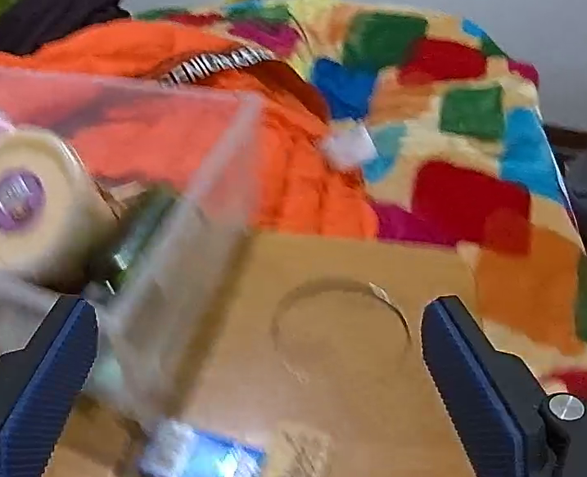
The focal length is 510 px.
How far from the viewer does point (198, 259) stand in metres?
0.218

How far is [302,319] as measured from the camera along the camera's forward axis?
10.13 inches

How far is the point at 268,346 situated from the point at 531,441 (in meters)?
0.182

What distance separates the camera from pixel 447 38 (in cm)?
81.7

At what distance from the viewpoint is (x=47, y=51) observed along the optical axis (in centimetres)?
39.9

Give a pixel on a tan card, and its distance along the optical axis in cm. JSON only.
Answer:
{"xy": [298, 474], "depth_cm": 18.4}

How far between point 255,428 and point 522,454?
158 millimetres

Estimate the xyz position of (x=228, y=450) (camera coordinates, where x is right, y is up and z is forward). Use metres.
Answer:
(-0.025, -0.087, 0.193)

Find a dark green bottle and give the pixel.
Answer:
[142,233]

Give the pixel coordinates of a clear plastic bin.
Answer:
[200, 204]

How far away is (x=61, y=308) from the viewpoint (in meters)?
0.098

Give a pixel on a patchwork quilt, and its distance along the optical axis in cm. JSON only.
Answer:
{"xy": [437, 123], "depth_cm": 68.3}

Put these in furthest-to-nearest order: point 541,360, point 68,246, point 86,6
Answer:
1. point 86,6
2. point 541,360
3. point 68,246

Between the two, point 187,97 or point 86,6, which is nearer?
point 187,97

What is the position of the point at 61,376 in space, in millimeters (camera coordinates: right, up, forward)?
(-43, -27, 86)

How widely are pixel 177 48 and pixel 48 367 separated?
0.410 meters

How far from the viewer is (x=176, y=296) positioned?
0.650ft

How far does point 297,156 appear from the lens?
43.5cm

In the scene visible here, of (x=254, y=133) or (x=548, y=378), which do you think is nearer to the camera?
(x=254, y=133)

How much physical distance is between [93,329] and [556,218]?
584 millimetres

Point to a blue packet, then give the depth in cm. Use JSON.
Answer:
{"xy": [204, 462], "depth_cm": 18.8}

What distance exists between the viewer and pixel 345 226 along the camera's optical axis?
1.432 ft

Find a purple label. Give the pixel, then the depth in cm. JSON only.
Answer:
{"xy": [20, 200], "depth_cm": 19.2}
